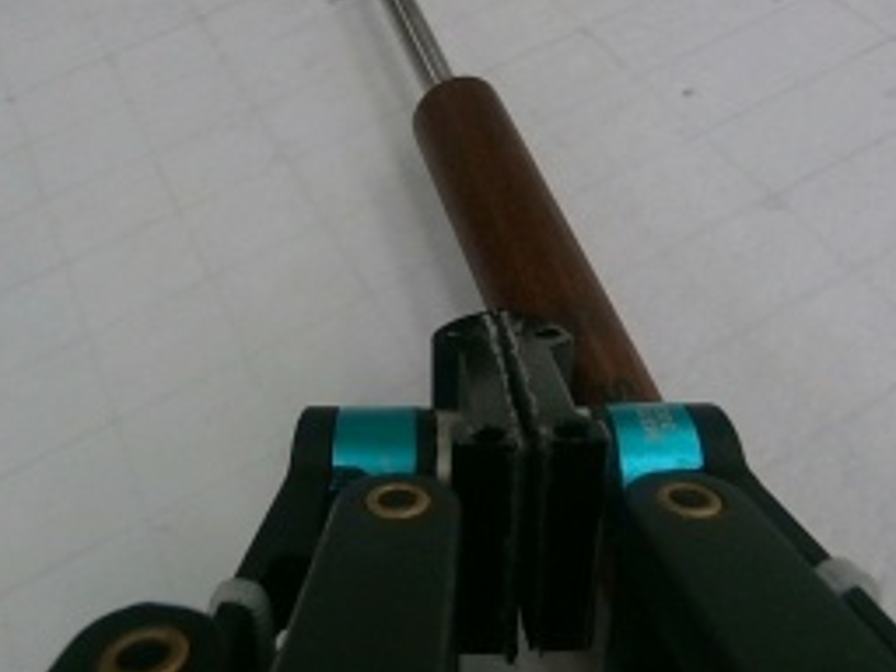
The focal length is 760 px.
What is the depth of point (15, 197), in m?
0.158
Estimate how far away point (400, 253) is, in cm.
13.7
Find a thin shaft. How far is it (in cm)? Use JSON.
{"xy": [428, 61], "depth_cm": 15.9}
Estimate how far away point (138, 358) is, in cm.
13.2
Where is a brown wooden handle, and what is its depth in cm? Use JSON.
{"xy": [526, 260], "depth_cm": 10.2}
